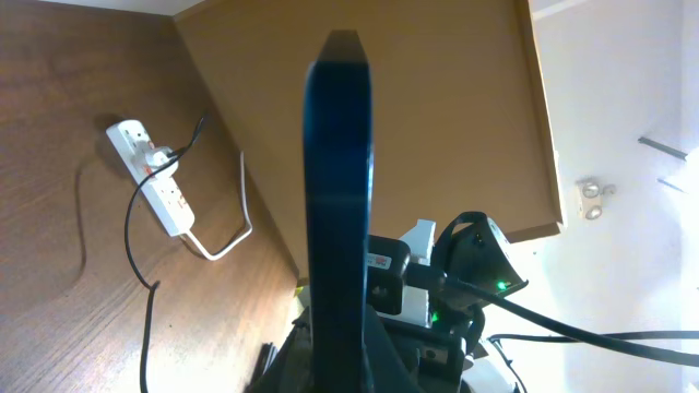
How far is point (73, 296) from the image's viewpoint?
42.7cm

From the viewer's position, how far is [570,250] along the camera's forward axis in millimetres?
2838

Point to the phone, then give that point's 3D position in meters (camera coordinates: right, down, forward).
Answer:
[340, 197], at (-0.001, 0.000, 0.053)

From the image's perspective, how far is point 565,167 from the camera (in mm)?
2642

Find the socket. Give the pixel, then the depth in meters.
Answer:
(154, 180), 0.586 meters

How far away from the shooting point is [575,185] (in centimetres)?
267.6

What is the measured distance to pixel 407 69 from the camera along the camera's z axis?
0.852 meters

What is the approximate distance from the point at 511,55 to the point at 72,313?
3.079 feet

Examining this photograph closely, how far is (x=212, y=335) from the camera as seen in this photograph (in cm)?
64.2

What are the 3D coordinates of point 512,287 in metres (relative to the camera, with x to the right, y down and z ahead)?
(0.120, 0.067, 0.261)

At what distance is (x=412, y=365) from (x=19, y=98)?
1.817 feet

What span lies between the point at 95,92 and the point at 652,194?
3366mm

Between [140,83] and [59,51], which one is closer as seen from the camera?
[59,51]

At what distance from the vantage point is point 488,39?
0.812 meters

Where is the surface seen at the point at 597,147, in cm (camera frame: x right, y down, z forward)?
(180.8, -35.9, 256.5)

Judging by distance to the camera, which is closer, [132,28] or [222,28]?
[132,28]

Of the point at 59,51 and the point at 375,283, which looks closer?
the point at 375,283

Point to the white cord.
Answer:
(228, 248)

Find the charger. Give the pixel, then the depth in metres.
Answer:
(127, 246), 0.524 metres

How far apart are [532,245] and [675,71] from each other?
1497 millimetres

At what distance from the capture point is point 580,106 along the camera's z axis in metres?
2.484
